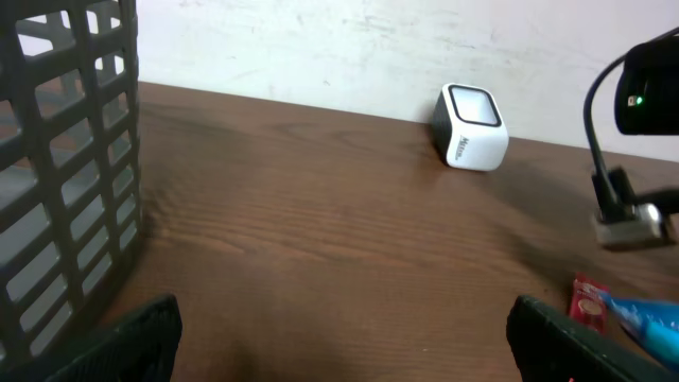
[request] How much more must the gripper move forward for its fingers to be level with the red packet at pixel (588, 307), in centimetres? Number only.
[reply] 16.9
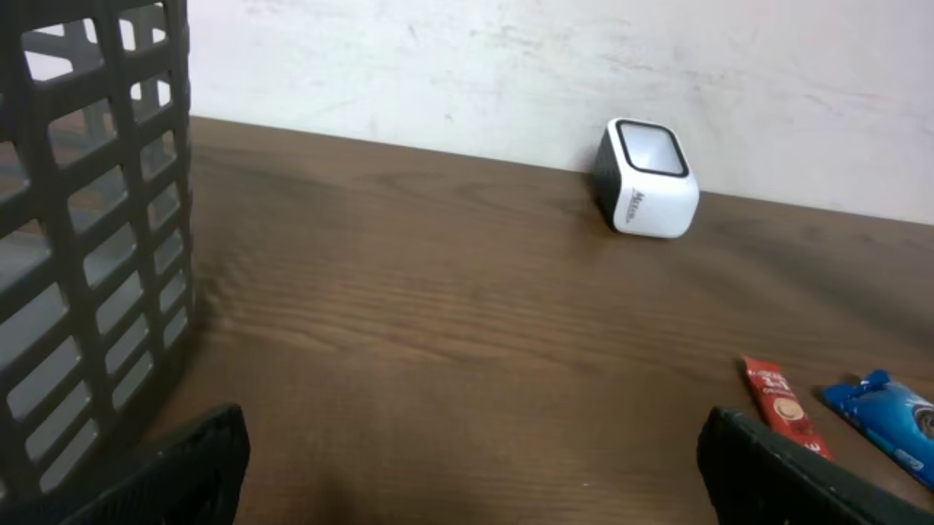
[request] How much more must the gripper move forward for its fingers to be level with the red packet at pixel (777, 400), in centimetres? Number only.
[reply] 17.6
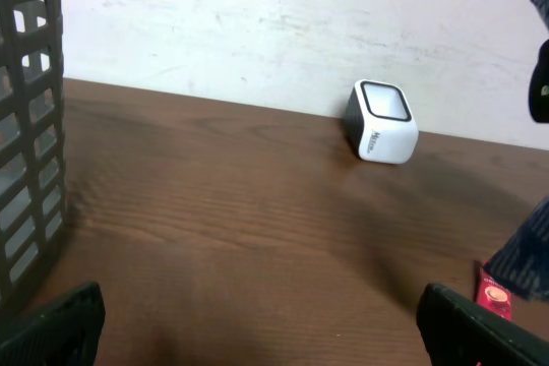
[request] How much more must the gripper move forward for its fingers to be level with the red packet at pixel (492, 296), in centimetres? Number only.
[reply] 16.8
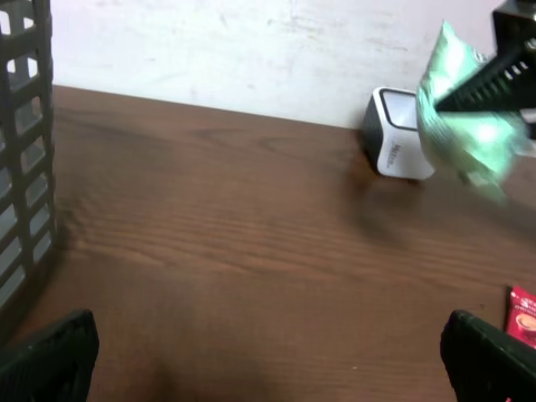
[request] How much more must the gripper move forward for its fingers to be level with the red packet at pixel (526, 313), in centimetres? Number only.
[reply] 18.2
